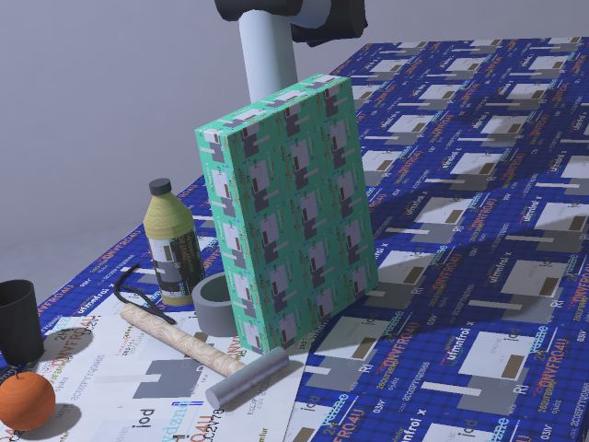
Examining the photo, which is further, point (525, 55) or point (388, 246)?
point (525, 55)

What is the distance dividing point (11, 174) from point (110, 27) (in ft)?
2.397

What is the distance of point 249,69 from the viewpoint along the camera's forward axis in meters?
1.373

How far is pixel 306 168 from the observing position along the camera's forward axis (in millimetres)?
1186

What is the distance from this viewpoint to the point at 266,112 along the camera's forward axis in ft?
3.733

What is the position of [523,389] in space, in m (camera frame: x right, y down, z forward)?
(0.255, 0.188, 1.074)

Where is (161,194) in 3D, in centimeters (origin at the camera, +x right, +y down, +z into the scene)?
(-18.3, -3.6, 132.5)

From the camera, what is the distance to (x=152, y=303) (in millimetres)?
1381

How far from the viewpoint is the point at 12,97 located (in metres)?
3.741

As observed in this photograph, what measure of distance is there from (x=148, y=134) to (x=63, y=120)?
33.4cm

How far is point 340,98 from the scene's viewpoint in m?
1.205

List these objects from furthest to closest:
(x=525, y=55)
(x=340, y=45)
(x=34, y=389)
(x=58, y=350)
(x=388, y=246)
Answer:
(x=340, y=45) → (x=525, y=55) → (x=388, y=246) → (x=58, y=350) → (x=34, y=389)

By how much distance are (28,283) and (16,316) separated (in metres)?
0.057

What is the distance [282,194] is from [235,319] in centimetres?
18.1

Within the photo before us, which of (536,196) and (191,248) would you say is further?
(536,196)

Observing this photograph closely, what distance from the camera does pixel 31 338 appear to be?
1.286 metres

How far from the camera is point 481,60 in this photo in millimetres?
2207
